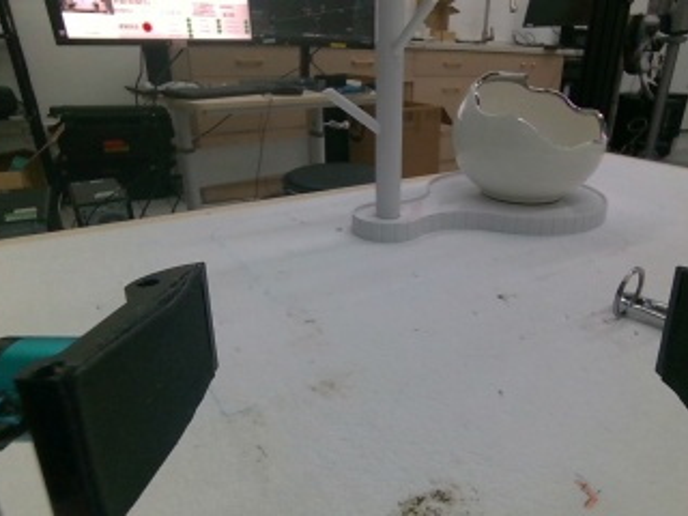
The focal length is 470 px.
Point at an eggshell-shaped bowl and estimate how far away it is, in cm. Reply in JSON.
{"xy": [529, 140], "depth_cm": 36.8}
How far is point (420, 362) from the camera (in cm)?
22.0
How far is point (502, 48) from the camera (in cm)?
286.3
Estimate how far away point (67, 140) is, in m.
2.069
